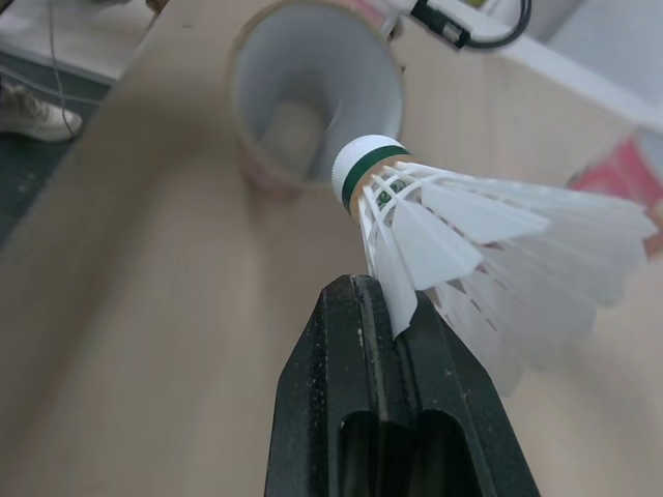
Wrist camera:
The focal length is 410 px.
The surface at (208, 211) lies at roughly 24.2 cm from the camera.
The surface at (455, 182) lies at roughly 9.2 cm from the camera.
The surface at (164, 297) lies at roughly 20.6 cm from the camera.
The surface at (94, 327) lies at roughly 18.7 cm from the camera.
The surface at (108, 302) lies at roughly 19.5 cm from the camera.
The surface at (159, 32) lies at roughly 31.3 cm from the camera.
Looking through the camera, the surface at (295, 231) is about 25.8 cm away.
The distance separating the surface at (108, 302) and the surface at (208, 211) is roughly 7.6 cm.
